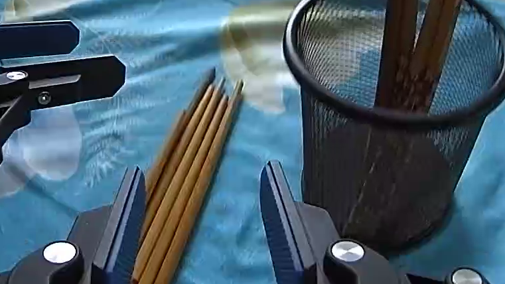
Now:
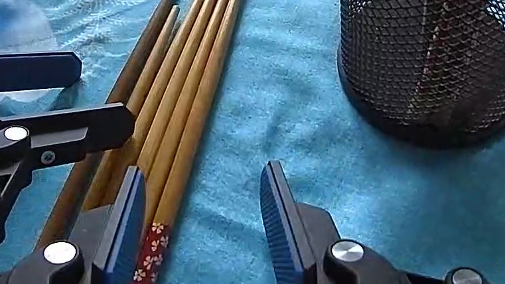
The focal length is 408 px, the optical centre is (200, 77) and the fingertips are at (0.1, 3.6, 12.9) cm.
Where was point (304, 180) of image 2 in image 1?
[265, 266]
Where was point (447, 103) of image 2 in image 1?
[375, 220]
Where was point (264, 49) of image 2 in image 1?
[246, 161]
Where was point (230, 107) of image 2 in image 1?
[216, 206]
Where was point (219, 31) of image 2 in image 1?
[213, 141]
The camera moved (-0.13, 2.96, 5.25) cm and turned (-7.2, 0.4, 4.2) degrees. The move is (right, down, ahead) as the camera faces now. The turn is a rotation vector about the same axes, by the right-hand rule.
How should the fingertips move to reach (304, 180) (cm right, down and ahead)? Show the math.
In image 1: (265, 266)
Lens distortion: too large to triangulate
Depth ≈ 13.5 cm
Right of the camera ≈ 3.6 cm
Down from the camera ≈ 3.6 cm
From the fingertips = (right, down, depth) − fingertips = (3.6, 3.6, 13.5) − (0.1, 3.6, 12.9) = (3.5, 0.0, 0.6) cm
Between the fingers? maybe
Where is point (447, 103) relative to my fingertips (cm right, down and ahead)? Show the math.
In image 1: (375, 220)
Lens distortion: too large to triangulate
Depth ≈ 11.3 cm
Right of the camera ≈ 7.9 cm
Down from the camera ≈ 0.9 cm
From the fingertips = (right, down, depth) − fingertips = (7.9, 0.9, 11.3) − (0.1, 3.6, 12.9) = (7.8, -2.7, -1.6) cm
Between the fingers? no
